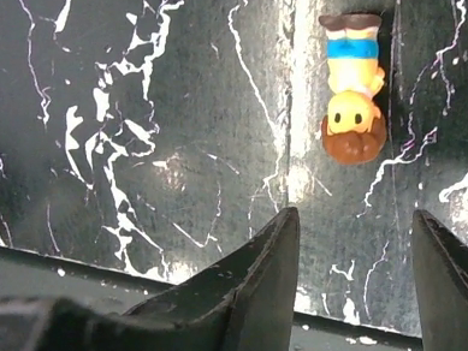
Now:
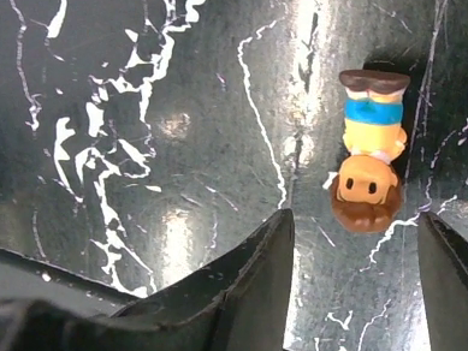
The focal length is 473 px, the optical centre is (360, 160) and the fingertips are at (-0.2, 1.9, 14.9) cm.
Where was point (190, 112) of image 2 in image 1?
[189, 83]
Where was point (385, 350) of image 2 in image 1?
[389, 296]
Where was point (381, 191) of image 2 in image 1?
[367, 121]
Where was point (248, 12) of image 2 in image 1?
out of view
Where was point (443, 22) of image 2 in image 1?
out of view
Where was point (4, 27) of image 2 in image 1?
[15, 27]
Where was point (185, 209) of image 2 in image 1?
[190, 180]
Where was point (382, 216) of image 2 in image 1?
[370, 143]
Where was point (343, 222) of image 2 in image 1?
[335, 157]
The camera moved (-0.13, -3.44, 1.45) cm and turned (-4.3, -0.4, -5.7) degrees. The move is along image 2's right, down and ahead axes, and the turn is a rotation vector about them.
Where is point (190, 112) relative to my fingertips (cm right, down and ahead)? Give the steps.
Match in image 1: (189, 83)
Lens distortion: small
With the camera's turn undone = (189, 83) rotated by (4.3, 0.4, 5.7) degrees = (200, 30)
Shift in y = 30 − 112 = -82 px
Pixels from centre = 30 − 160 = -130 px
Depth = (focal length × move down − pixels from centre × move ahead) ÷ shift = (473 × (-3.44) − (-130) × 1.45) ÷ (-82) = (-1627.12 − (-188.5)) ÷ (-82) = -1438.62 ÷ (-82) = 17.5 cm
Right of the camera = (x − centre x) × depth ÷ focal length = (190 − 360) × 17.5 ÷ 473 = -6.3 cm
Down from the camera = (y − centre y) × depth ÷ focal length = (112 − 160) × 17.5 ÷ 473 = -1.8 cm
From the fingertips = (right, down, depth) − fingertips = (-6.3, -1.8, 17.5) − (-0.2, 1.9, 14.9) = (-6.1, -3.7, 2.6) cm
Between the fingers? no
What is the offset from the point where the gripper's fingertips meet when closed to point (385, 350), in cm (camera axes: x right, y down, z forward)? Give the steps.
Match in image 1: (389, 296)
Lens distortion: small
With the camera's turn undone = (389, 296) rotated by (4.3, 0.4, 5.7) degrees = (380, 261)
Shift in y = 261 − 350 = -89 px
Pixels from centre = 261 − 160 = 101 px
Depth = (focal length × move down − pixels from centre × move ahead) ÷ shift = (473 × (-3.44) − 101 × 1.45) ÷ (-89) = (-1627.12 − 146.45) ÷ (-89) = -1773.57 ÷ (-89) = 19.9 cm
Right of the camera = (x − centre x) × depth ÷ focal length = (385 − 360) × 19.9 ÷ 473 = 1.1 cm
Down from the camera = (y − centre y) × depth ÷ focal length = (350 − 160) × 19.9 ÷ 473 = 8.0 cm
From the fingertips = (right, down, depth) − fingertips = (1.1, 8.0, 19.9) − (-0.2, 1.9, 14.9) = (1.3, 6.1, 5.0) cm
Between the fingers? no
